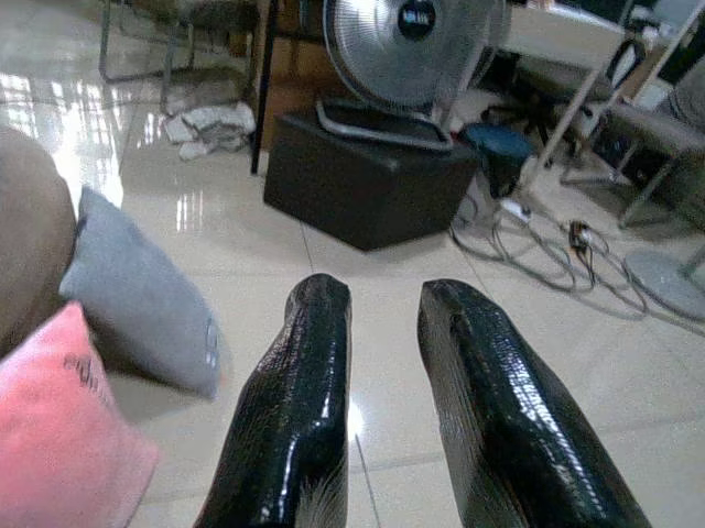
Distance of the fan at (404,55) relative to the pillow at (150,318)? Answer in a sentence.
It's about 81.7 cm.

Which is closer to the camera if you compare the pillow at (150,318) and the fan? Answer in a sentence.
The pillow sits closer.

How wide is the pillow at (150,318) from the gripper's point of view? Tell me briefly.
Close to 17.0 cm.

